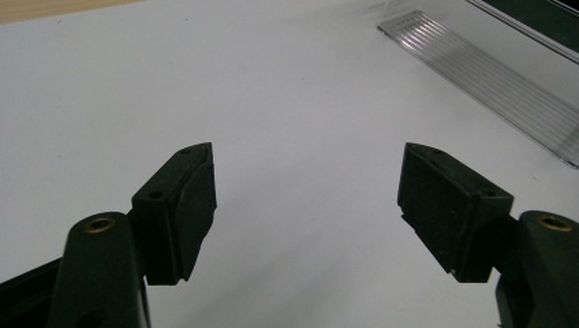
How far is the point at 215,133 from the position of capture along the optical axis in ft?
0.74

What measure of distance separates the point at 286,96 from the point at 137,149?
0.13m

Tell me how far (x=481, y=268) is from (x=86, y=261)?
0.09 metres

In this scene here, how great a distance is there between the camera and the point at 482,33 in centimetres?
39.0

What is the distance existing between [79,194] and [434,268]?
22.7 centimetres

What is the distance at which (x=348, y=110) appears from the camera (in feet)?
0.87

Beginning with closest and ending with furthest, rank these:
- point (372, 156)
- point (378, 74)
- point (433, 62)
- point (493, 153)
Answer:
point (372, 156) → point (493, 153) → point (378, 74) → point (433, 62)

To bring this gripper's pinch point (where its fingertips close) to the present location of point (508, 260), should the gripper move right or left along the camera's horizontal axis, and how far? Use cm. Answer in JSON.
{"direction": "right", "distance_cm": 4.2}

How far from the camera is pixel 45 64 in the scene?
23.9 centimetres

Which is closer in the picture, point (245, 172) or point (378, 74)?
point (245, 172)

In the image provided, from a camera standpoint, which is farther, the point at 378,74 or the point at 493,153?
the point at 378,74

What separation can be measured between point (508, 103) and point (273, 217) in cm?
28.5

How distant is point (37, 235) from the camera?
0.533 feet

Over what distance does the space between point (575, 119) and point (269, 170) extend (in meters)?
0.33

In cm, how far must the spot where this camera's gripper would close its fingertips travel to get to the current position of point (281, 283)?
8.5

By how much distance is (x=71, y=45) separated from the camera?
257 millimetres

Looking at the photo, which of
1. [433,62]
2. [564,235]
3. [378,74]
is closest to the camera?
[564,235]

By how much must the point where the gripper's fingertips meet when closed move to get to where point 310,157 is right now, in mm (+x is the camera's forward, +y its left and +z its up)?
(113, -6, 11)

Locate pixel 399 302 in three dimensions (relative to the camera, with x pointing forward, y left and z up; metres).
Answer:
(0.173, -0.065, -0.082)

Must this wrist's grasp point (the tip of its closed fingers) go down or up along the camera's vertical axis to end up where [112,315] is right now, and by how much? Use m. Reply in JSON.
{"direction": "down", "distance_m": 0.018}

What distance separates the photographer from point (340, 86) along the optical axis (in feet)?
0.93

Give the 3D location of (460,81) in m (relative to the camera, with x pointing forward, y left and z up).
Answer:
(0.318, -0.187, 0.089)

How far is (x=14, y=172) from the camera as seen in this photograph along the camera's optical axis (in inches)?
7.15

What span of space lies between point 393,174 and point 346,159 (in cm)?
3.9

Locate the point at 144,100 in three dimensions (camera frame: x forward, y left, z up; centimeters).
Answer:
(23.3, 11.4, 5.0)

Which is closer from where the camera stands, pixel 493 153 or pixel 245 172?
pixel 245 172

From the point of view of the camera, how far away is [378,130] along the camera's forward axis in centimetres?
25.5
